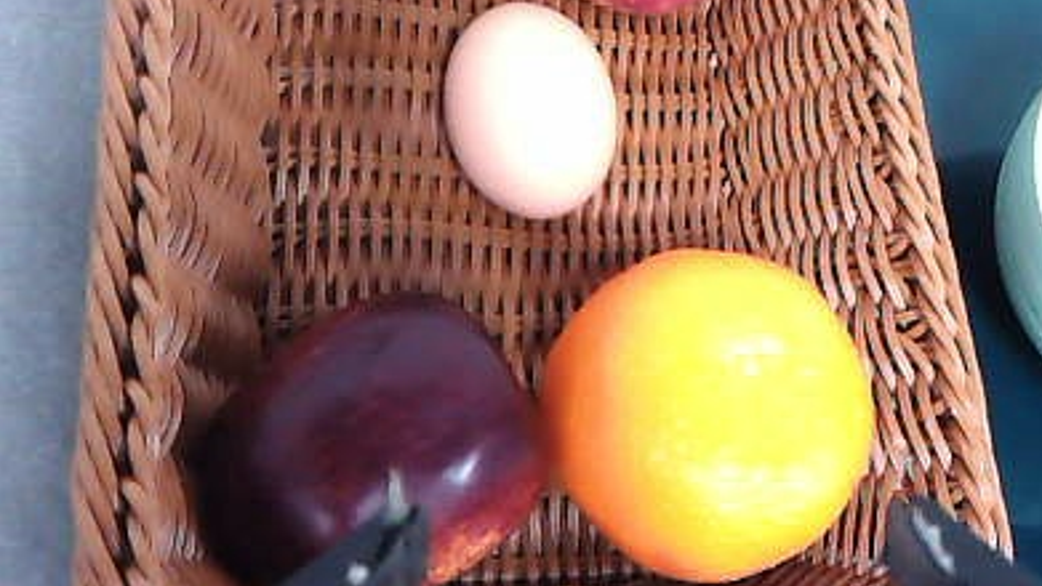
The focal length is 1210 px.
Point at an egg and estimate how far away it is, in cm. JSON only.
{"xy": [531, 99], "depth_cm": 29.5}
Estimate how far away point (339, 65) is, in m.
0.321
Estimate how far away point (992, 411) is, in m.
0.373
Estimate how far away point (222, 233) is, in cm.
27.0
